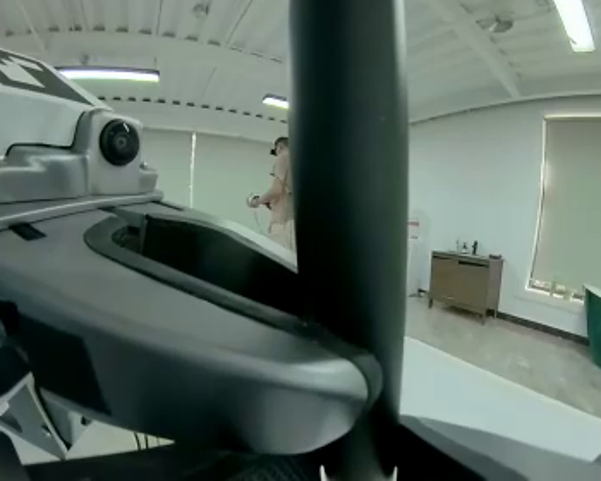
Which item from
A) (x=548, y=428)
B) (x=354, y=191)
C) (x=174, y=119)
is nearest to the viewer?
(x=354, y=191)

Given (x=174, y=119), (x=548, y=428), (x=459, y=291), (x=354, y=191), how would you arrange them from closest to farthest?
(x=354, y=191) → (x=548, y=428) → (x=459, y=291) → (x=174, y=119)

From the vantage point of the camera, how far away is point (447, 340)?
1990 mm

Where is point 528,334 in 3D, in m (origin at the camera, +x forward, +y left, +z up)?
(1.950, -2.374, -0.923)

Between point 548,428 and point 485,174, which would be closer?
point 548,428

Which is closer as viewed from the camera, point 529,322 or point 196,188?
point 529,322

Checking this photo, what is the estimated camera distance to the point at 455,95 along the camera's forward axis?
9.368ft

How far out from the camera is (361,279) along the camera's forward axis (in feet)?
0.247

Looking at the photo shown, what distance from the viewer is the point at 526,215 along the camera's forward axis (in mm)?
2289

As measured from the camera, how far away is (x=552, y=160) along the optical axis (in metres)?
2.045

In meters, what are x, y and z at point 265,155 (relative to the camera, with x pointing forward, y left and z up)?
(5.032, 0.690, 1.621)

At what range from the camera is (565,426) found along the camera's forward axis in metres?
0.304

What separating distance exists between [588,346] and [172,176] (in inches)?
246.28

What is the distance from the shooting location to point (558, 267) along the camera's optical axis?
1.955 m

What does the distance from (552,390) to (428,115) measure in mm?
3553

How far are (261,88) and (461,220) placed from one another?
328.8 cm

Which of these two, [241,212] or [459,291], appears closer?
[459,291]

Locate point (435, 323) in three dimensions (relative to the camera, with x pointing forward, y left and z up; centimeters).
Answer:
(240.1, -142.0, -86.7)

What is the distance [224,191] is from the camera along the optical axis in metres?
4.811

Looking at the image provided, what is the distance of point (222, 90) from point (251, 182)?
1.740 m

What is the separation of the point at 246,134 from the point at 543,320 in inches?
207.61

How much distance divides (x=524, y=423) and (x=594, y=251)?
2787 millimetres

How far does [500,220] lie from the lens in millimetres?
2553
